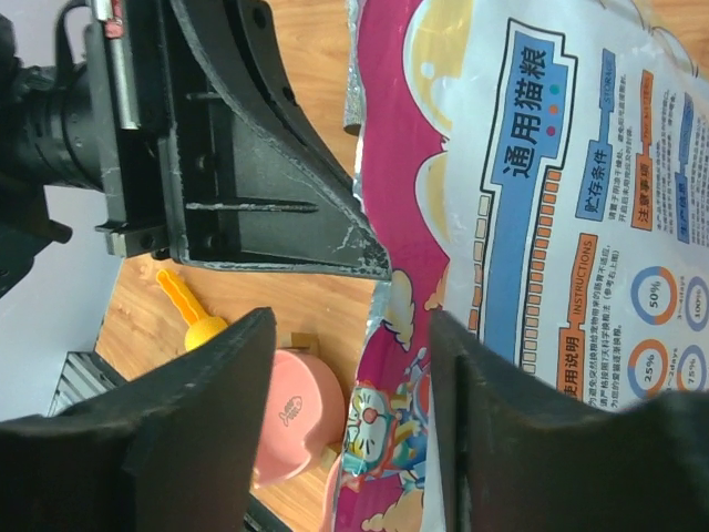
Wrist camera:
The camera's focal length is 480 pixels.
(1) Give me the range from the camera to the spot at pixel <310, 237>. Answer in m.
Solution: 0.175
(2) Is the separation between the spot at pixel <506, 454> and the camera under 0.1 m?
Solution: Yes
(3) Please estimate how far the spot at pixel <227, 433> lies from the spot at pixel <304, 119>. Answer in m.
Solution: 0.125
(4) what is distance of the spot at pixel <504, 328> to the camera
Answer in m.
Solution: 0.177
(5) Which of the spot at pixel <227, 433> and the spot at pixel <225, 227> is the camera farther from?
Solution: spot at pixel <225, 227>
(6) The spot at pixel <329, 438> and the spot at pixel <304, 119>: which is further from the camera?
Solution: spot at pixel <329, 438>
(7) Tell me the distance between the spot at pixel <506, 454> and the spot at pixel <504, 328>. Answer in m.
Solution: 0.113
